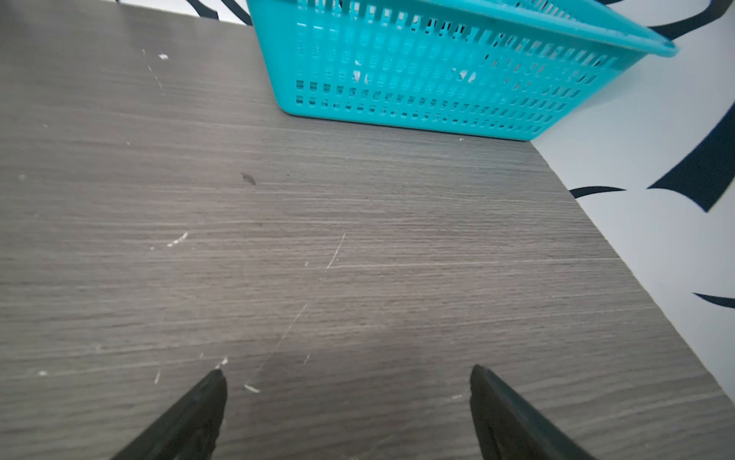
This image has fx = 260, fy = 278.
<question>Measure how far pixel x=609, y=319 and pixel x=265, y=181 are from each other. Answer in metres.</question>
<answer>0.255 meters</answer>
<question>Pixel x=53, y=420 closer than pixel x=608, y=263? (yes/no)</question>
<answer>Yes</answer>
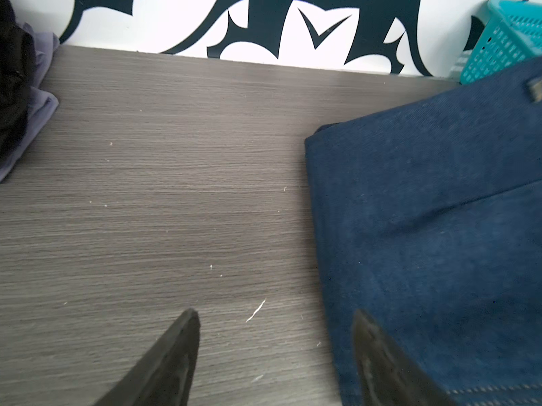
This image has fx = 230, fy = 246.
<question>Measure how far the denim skirt @ x=449, y=228 and the lavender skirt @ x=41, y=109 are from each other. Answer in metres.</question>
<answer>0.427 meters</answer>
<question>The lavender skirt @ x=41, y=109 closer than the denim skirt @ x=449, y=228? (yes/no)</question>
<answer>No</answer>
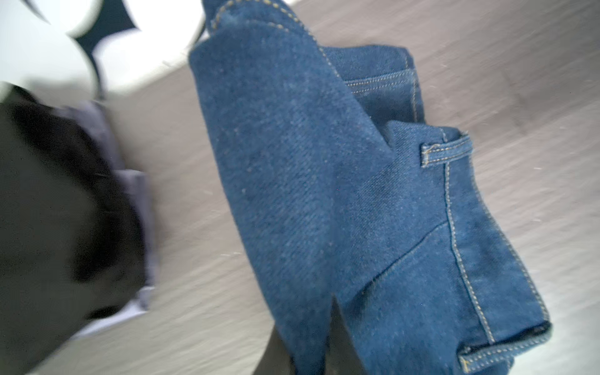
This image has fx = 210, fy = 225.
<question>Measure how far pixel x=375, y=231 and the lavender skirt @ x=139, y=201 are from each other. Answer in metres.</question>
<answer>0.264 meters</answer>
<question>The lavender skirt @ x=139, y=201 closer than pixel x=394, y=162? (yes/no)</question>
<answer>No</answer>
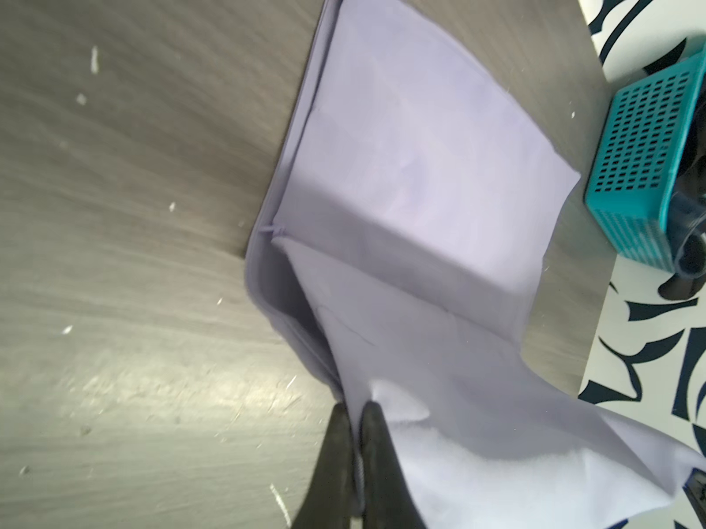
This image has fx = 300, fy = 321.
<question>Measure how far pixel x=286, y=112 and the lavender skirt @ x=415, y=192 are from each other. Answer in metres.</question>
<answer>0.126 meters</answer>
<question>Pixel x=144, y=259 closer than the lavender skirt @ x=415, y=192? (yes/no)</question>
<answer>Yes</answer>
